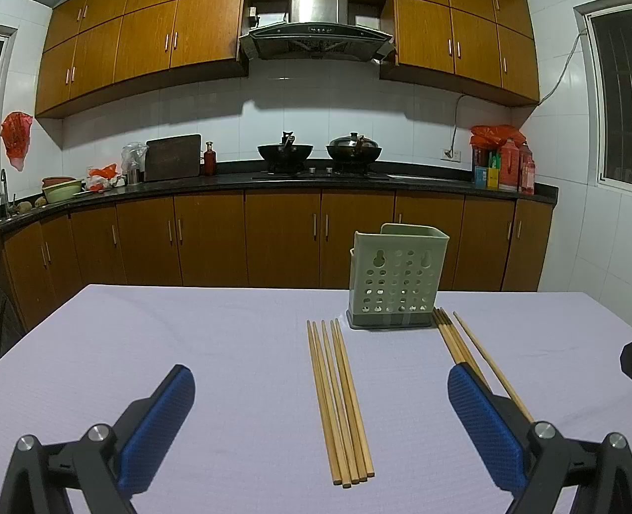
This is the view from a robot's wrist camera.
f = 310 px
For this image, determine the depth of the spot at pixel column 195, row 134. [inches] No need to be exact. Leave out the unit. Answer: 75
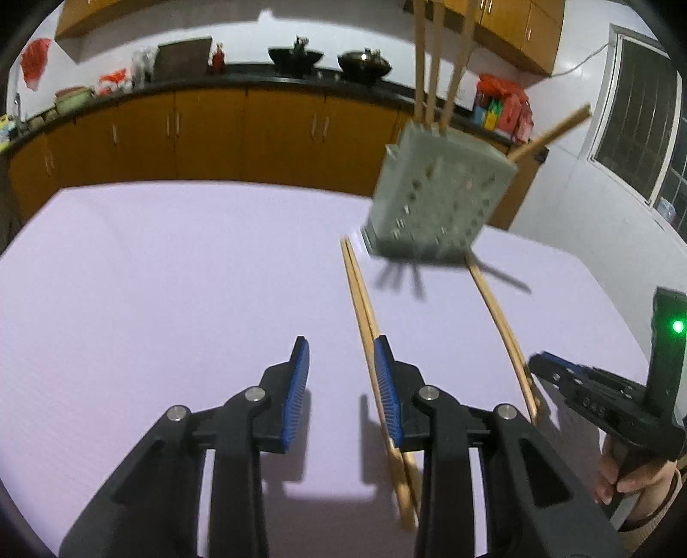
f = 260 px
For this image, determine the depth of the spot at pixel column 245, row 84. [inches] No need to be exact. Leave out the unit. Answer: 37
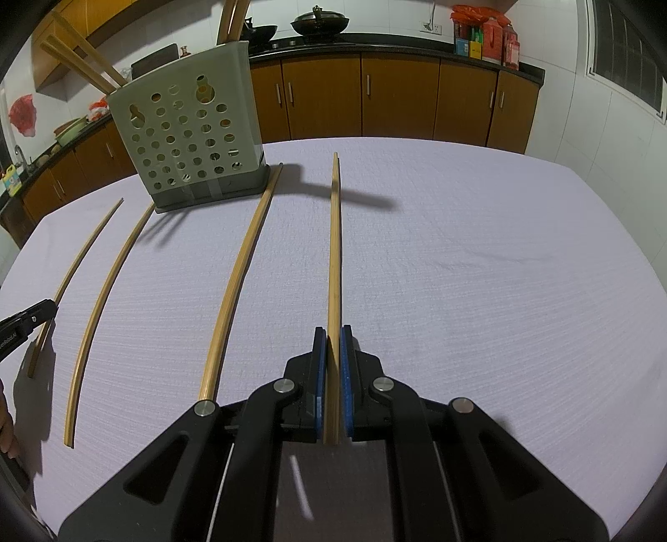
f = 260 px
For this image, determine the depth of the spot at pixel column 302, row 59. [inches] No need to be exact. Leave out the unit. Answer: 37
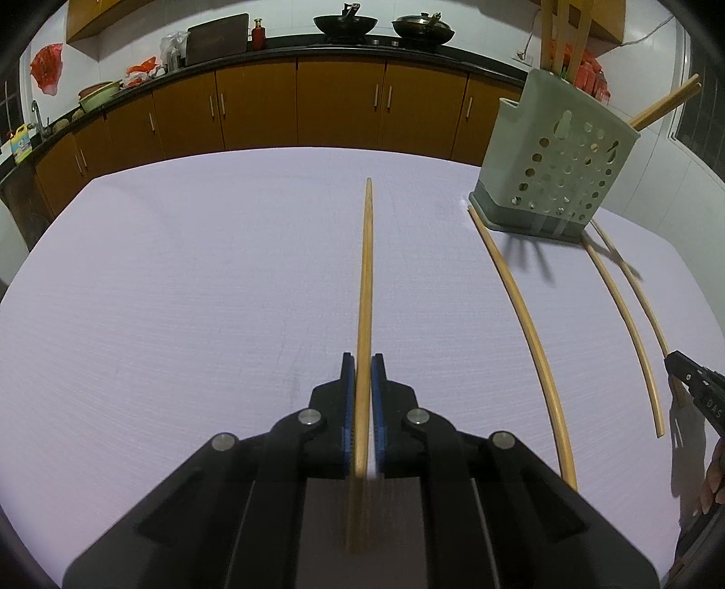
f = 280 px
For this image, determine the depth of the spot at pixel column 133, row 402. [inches] No need to be exact. Leave out the unit. Answer: 4
